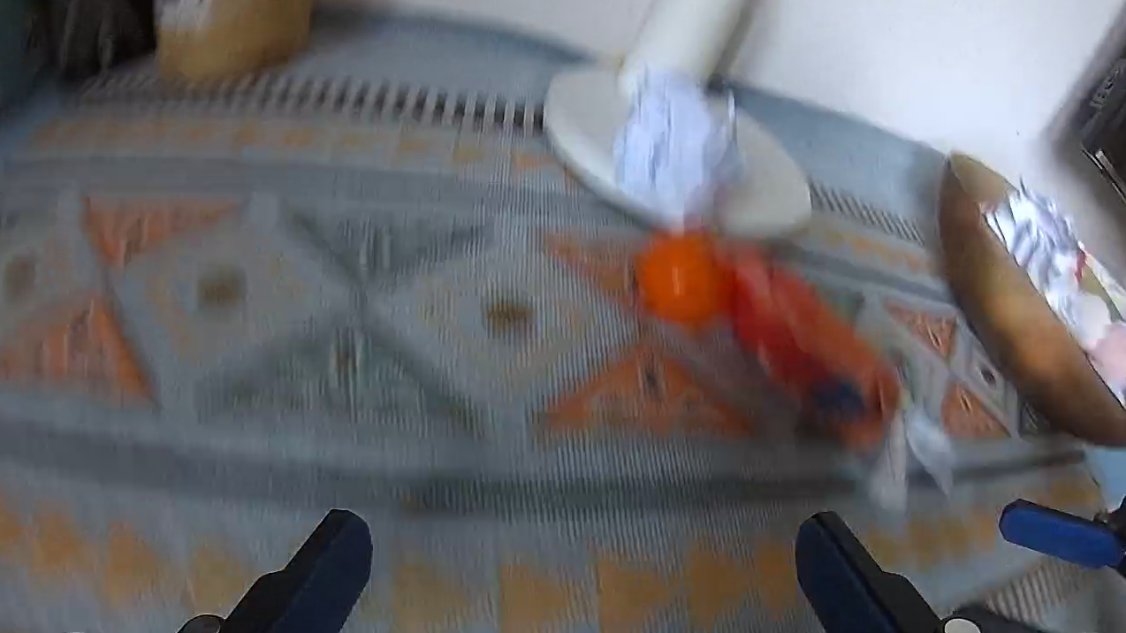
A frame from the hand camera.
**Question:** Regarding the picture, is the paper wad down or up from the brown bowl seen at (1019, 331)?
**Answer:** up

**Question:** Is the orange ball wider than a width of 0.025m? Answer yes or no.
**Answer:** yes

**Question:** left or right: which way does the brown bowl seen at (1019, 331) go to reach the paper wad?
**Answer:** left

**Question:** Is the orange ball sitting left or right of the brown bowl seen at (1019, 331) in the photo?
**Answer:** left

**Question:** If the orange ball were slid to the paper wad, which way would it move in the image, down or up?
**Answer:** up

